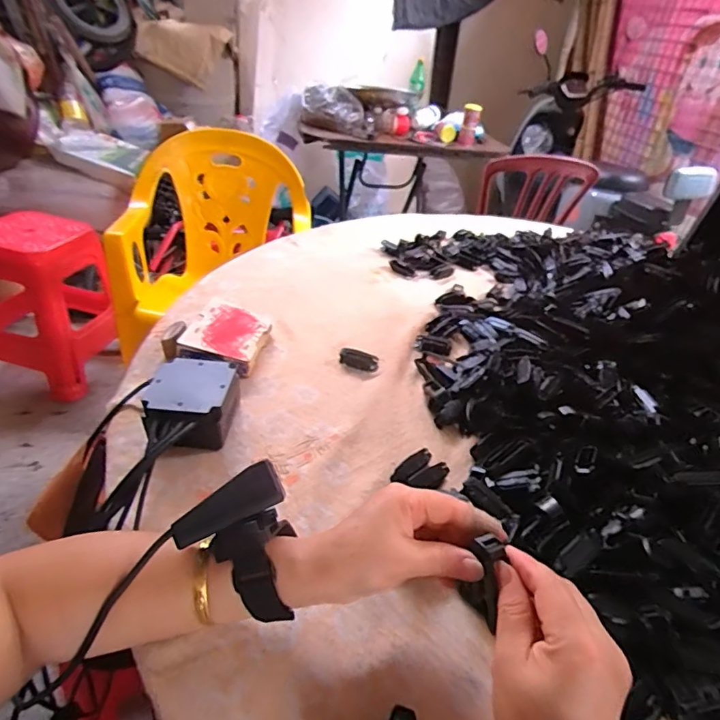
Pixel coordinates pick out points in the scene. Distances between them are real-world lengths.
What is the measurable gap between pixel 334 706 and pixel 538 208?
5.871 ft

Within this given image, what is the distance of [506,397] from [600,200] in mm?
2077

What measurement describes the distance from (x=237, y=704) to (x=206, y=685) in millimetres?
24

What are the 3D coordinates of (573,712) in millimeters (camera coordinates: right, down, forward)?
(106, 175, 244)

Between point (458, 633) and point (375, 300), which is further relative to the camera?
point (375, 300)

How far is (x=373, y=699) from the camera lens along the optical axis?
321mm

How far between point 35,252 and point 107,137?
3.216 feet

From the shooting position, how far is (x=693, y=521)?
379 mm

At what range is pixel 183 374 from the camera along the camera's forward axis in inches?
19.41

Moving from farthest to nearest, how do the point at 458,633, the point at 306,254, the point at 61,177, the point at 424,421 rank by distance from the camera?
the point at 61,177, the point at 306,254, the point at 424,421, the point at 458,633

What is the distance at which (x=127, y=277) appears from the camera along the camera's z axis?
1.37m

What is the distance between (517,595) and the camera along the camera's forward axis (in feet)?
0.95

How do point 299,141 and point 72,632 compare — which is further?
point 299,141

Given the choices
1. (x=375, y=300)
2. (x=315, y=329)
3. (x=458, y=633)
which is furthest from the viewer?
(x=375, y=300)

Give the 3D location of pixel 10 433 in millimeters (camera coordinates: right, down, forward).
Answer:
(-1060, 224, 1496)

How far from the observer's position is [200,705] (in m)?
0.31

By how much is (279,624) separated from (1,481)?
4.657 feet

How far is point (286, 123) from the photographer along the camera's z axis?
209.3cm

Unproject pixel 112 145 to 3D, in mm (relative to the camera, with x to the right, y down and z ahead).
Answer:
(-1072, -930, 2138)

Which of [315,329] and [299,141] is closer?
[315,329]

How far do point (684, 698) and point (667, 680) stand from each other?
0.01 meters

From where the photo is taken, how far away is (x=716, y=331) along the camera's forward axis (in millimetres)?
649

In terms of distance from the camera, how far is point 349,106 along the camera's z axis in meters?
2.01
